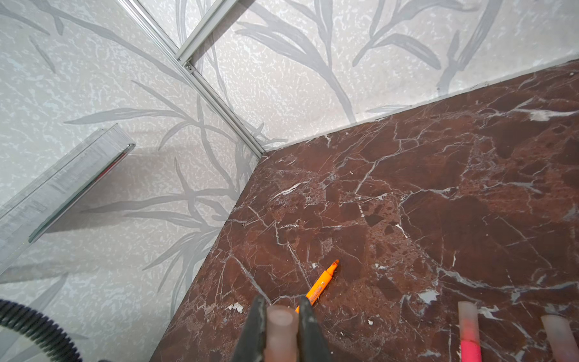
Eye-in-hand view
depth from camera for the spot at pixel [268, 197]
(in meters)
0.620 meters, roughly.
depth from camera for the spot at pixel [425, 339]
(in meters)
0.251 meters, roughly.
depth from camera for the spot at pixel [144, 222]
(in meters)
0.571 meters, roughly.
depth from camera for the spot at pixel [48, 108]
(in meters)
0.453 meters, roughly.
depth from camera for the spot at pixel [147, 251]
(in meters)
0.571 meters, roughly.
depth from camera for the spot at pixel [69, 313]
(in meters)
0.450 meters, roughly.
